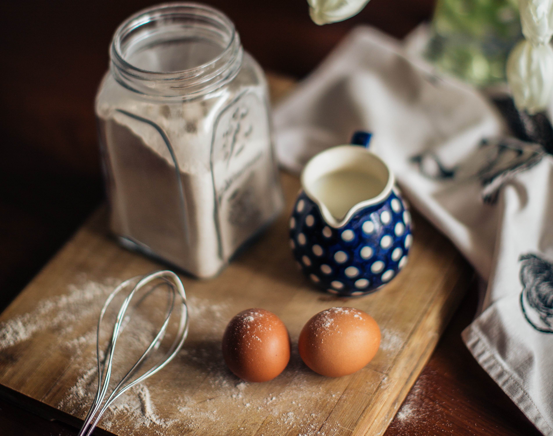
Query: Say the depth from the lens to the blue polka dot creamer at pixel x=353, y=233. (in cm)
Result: 53.6 centimetres.
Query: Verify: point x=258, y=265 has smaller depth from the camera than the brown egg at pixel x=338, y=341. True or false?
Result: False.
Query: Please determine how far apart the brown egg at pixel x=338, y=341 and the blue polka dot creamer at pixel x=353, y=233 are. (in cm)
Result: 7.5 centimetres.
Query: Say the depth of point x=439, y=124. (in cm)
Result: 67.9 centimetres.
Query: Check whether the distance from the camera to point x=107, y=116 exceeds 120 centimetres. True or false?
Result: False.
